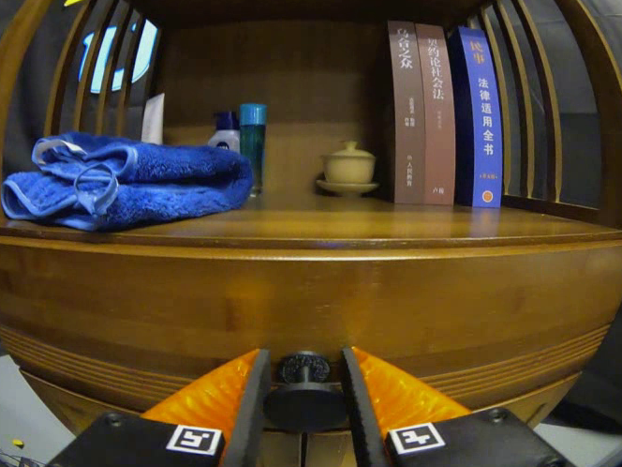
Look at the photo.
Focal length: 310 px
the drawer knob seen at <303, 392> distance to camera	10.7 cm
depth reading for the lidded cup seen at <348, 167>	37.4 cm
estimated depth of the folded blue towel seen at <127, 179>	15.9 cm
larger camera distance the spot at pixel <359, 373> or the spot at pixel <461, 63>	The spot at pixel <461, 63>
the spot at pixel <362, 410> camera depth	8.5 cm
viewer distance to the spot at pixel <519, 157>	31.0 cm
